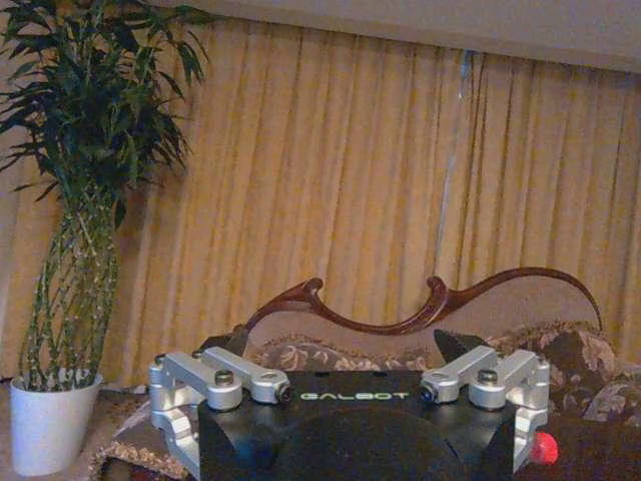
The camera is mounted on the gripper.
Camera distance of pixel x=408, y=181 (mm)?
2330 mm
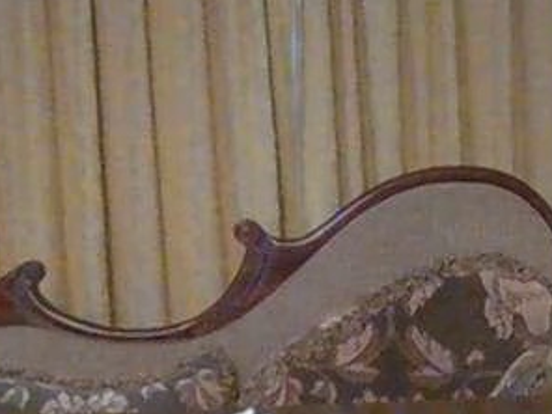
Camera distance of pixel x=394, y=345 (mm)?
1517 mm
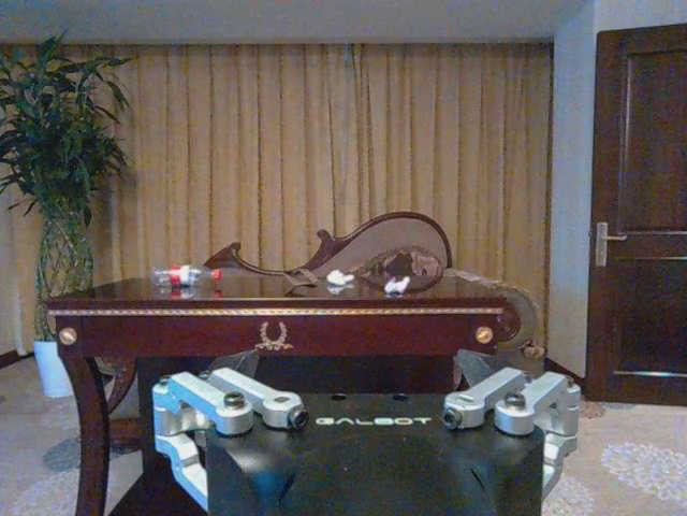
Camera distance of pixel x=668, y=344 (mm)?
2239 mm
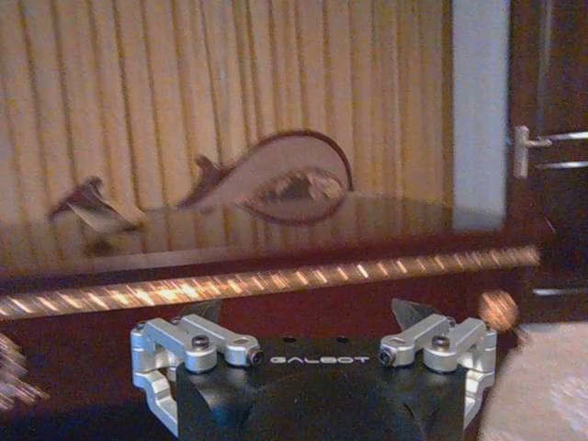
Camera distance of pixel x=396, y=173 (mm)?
2594 mm
